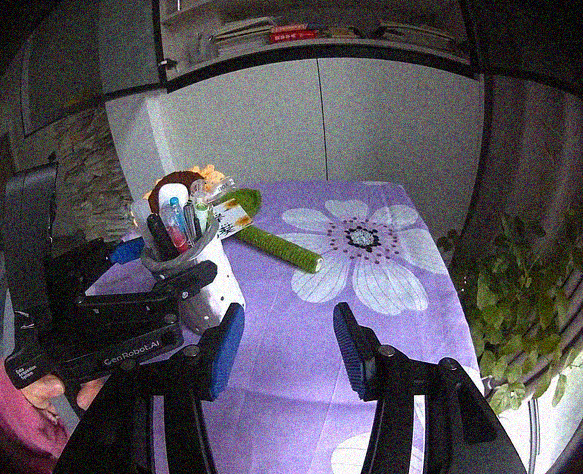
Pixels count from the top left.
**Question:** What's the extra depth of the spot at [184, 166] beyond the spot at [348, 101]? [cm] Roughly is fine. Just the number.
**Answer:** 20

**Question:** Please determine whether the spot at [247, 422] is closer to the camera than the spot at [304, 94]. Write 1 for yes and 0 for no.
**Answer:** 1

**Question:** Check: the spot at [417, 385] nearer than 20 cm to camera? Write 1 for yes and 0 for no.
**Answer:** 1

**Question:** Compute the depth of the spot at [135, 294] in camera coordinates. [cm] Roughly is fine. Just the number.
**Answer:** 11

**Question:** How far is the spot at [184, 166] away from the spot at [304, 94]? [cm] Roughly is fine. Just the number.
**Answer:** 48

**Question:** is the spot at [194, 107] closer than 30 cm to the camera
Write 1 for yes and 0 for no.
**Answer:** 0

